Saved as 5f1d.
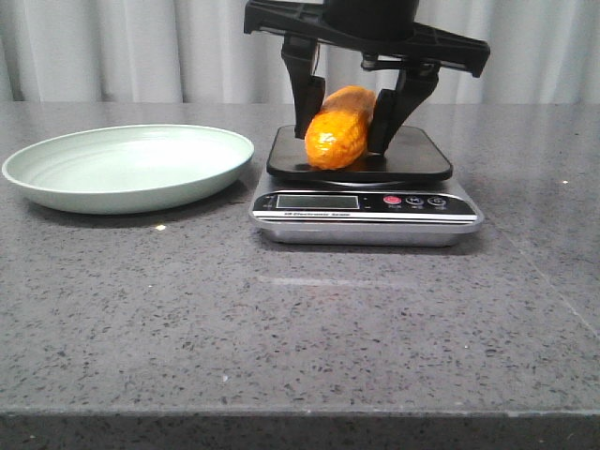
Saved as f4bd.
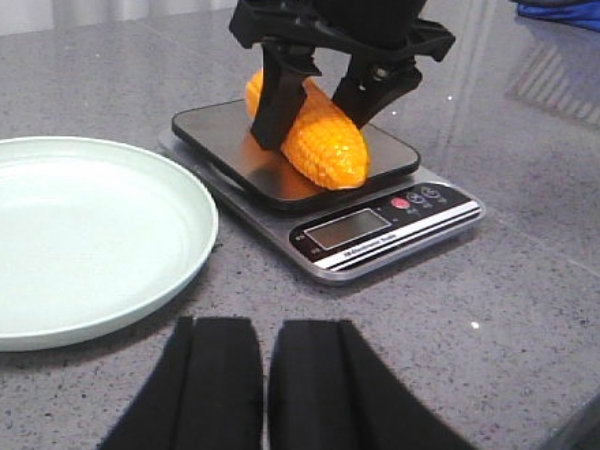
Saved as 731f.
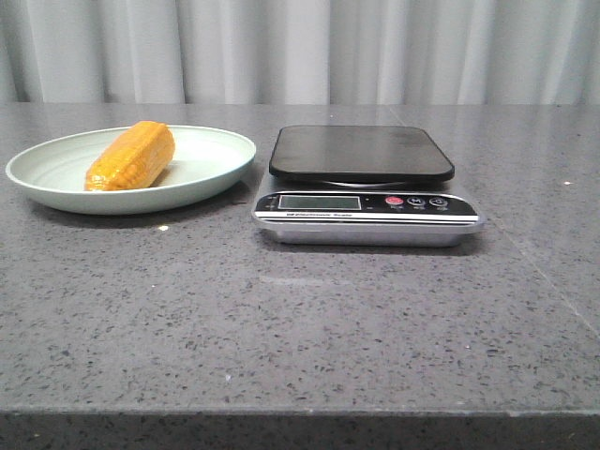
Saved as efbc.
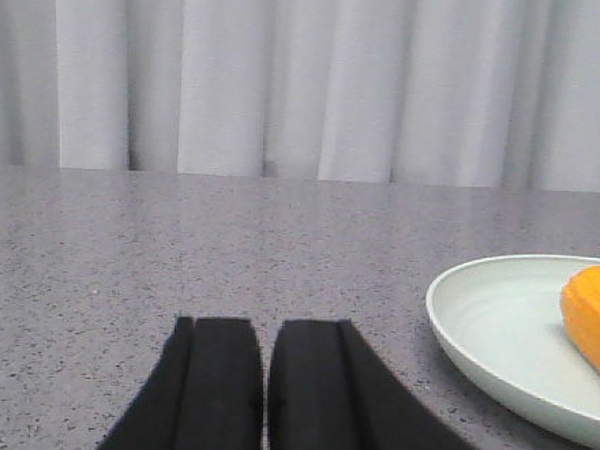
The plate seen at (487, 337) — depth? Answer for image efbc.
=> Approximately 37.2 cm
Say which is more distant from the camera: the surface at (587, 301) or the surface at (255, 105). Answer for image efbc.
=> The surface at (255, 105)
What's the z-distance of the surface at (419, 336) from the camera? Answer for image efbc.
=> Approximately 38.1 cm
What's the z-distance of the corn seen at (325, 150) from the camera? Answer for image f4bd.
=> Approximately 40.4 cm
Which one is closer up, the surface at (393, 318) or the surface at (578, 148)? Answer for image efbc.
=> The surface at (393, 318)
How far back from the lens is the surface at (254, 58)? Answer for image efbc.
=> Approximately 68.6 cm
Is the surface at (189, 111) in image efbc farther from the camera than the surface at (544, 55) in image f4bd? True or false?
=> False
